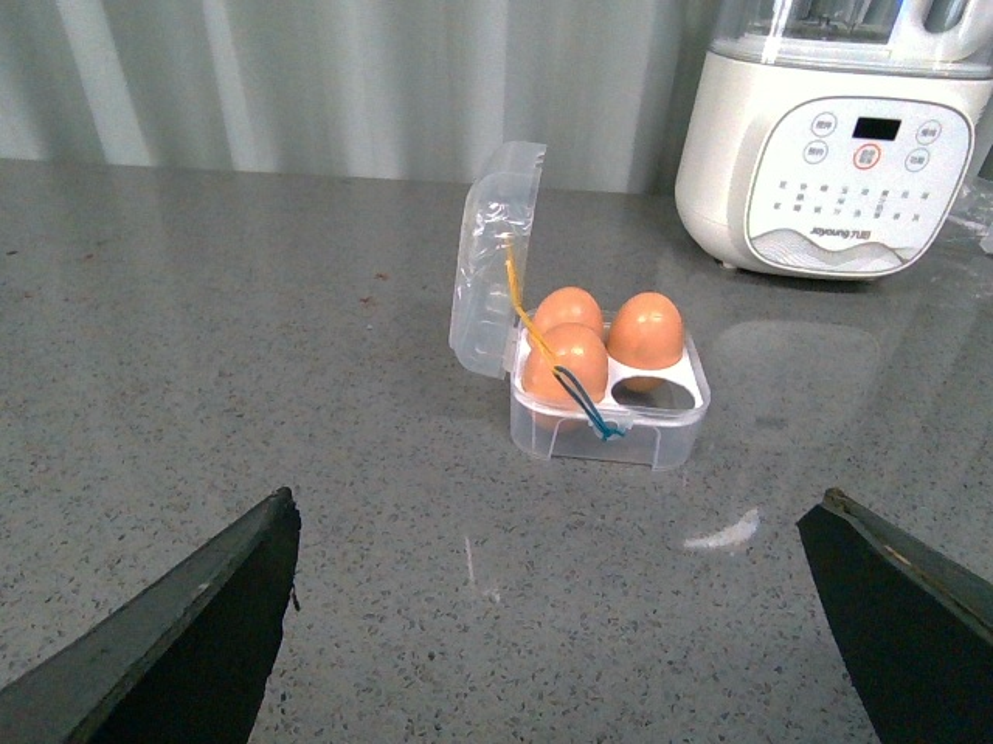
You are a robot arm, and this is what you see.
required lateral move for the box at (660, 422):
Right
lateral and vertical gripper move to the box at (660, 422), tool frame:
6.9 cm right, 9.4 cm down
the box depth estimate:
29.3 cm
